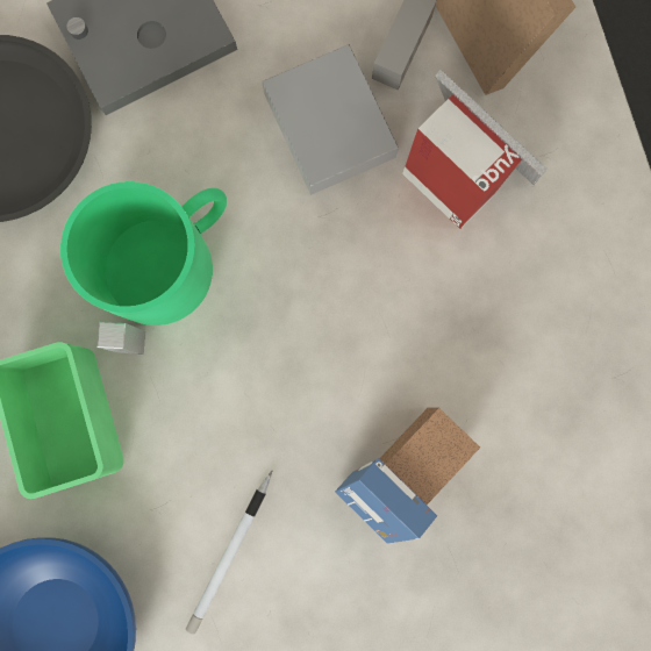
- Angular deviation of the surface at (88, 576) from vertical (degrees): 63
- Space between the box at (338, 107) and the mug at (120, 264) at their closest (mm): 67
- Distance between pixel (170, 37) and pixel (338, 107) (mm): 155
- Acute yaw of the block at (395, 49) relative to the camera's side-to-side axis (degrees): 65
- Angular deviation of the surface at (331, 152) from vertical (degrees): 90
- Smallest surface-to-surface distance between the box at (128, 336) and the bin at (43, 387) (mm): 20
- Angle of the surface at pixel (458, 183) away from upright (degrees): 0
